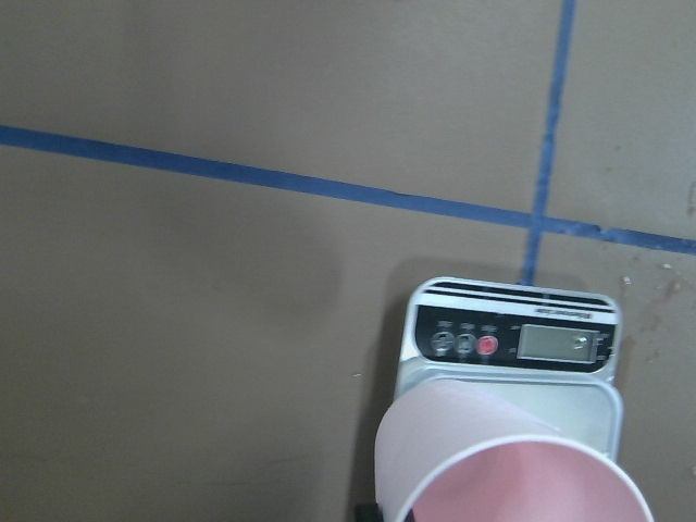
The estimated depth of the spot at pixel (57, 335) from the camera is two hundred eighty millimetres.
From the viewpoint of this photo, the spot at pixel (184, 215) is two hundred eighty-nine millimetres away.
The distance from the camera to the spot at pixel (419, 181) comes out to three hundred seventeen millimetres.
The scene depth at the spot at pixel (559, 96) is three hundred thirty-three millimetres.
The range from the camera to the spot at pixel (622, 397) is three hundred sixty-one millimetres.
The distance from the camera to the spot at pixel (79, 346) comes out to two hundred eighty-three millimetres.
The estimated depth of the spot at pixel (2, 357) from the camera is two hundred seventy-five millimetres.
The direct distance between the spot at pixel (57, 335) and the spot at pixel (2, 357) works out to thirty millimetres.
